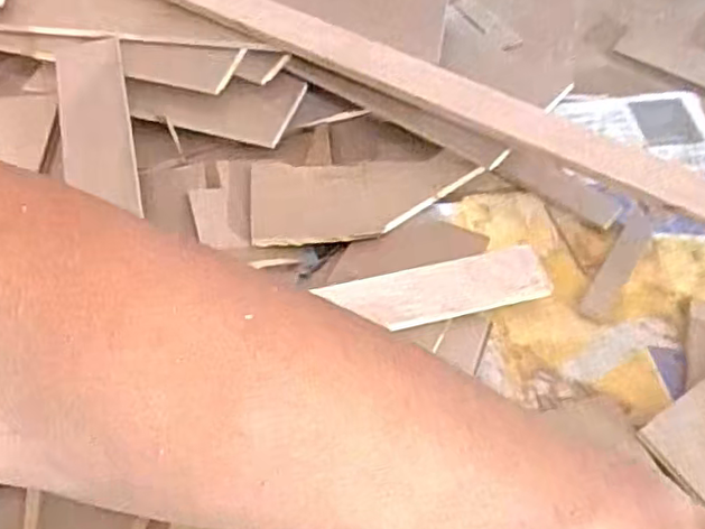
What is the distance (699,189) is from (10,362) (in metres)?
0.68

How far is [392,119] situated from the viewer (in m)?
0.88

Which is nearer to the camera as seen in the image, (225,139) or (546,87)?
(225,139)

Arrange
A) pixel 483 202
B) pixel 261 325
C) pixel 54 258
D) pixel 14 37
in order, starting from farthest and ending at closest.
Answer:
pixel 14 37
pixel 483 202
pixel 261 325
pixel 54 258

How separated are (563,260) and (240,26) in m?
0.46

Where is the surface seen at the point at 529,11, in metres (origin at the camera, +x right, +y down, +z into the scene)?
(0.258, -0.369, 1.058)

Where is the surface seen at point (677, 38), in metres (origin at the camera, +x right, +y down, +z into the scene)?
(0.473, -0.329, 1.057)

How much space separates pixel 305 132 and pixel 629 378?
1.540ft

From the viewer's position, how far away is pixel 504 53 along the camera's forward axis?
3.347 feet

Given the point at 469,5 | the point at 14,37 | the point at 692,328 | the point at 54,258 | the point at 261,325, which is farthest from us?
the point at 469,5

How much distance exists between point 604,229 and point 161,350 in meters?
0.70

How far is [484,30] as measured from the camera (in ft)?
3.39

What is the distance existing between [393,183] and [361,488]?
0.60 metres

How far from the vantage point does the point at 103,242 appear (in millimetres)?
185

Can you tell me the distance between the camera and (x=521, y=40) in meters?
1.03

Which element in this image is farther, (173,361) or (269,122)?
(269,122)

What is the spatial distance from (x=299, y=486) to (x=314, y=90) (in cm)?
75.1

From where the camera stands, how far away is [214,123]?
2.785 feet

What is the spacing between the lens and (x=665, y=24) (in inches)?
42.01

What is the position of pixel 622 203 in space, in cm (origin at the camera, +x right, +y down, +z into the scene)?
(30.6, -6.9, 82.1)

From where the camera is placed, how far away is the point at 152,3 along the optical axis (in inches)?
35.91

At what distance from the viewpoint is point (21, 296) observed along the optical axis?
17.4cm

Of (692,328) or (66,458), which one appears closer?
(66,458)
